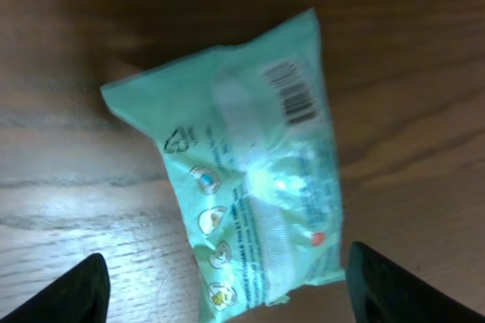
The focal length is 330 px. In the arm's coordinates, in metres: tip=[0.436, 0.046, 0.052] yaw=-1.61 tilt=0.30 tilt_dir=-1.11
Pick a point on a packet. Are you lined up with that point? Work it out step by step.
Packet: pixel (227, 106)
Going straight down, the gripper lands at: (195, 224)
Error right in the image ≈ 0.012 m
Error up in the image ≈ 0.045 m
Image right, in the arm's axes = (cos(yaw), sin(yaw)) = (cos(-1.61), sin(-1.61)) = (-0.039, -0.999)
Image up, in the arm's axes = (-sin(yaw), cos(yaw)) = (0.999, -0.039)
Move = error right × image right + error up × image up = 0.012 × (-0.039, -0.999) + 0.045 × (0.999, -0.039) = (0.044, -0.014) m
Goal = tip + move = (0.436, 0.046) + (0.044, -0.014) = (0.480, 0.032) m
Distance to move = √(0.044² + (-0.014)²) = 0.046 m
Lined up (within 0.02 m)? 0.046 ≥ 0.02, so no
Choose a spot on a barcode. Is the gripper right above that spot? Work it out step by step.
Barcode: pixel (284, 74)
Going straight down, the gripper lands at: (195, 224)
Error right in the image ≈ 0.035 m
Error up in the image ≈ 0.056 m
Image right, in the arm's axes = (cos(yaw), sin(yaw)) = (cos(-1.61), sin(-1.61)) = (-0.039, -0.999)
Image up, in the arm's axes = (-sin(yaw), cos(yaw)) = (0.999, -0.039)
Move = error right × image right + error up × image up = 0.035 × (-0.039, -0.999) + 0.056 × (0.999, -0.039) = (0.055, -0.037) m
Goal = tip + move = (0.436, 0.046) + (0.055, -0.037) = (0.491, 0.009) m
Distance to move = √(0.055² + (-0.037)²) = 0.066 m
Lined up (within 0.02 m)? 0.066 ≥ 0.02, so no
